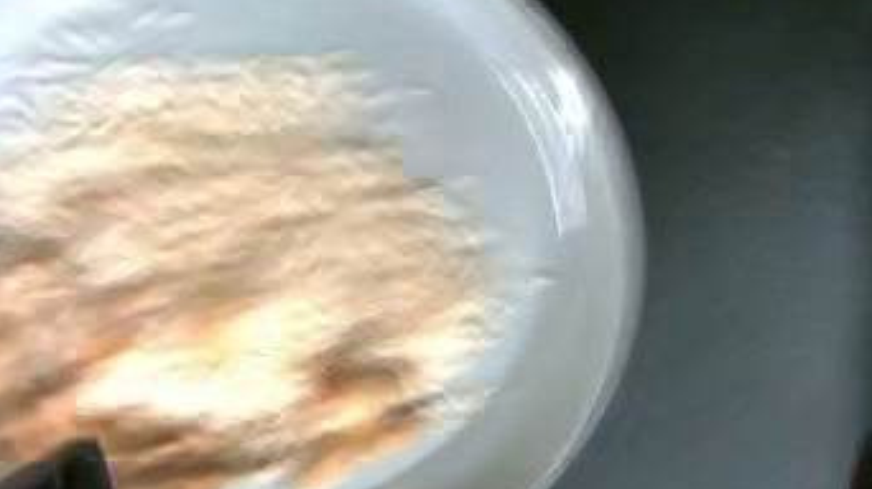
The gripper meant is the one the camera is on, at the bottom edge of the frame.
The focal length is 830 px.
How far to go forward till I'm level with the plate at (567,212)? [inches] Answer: 4.9 in
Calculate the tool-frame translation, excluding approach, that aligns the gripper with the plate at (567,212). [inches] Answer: 0.9 in to the right / 1.2 in down
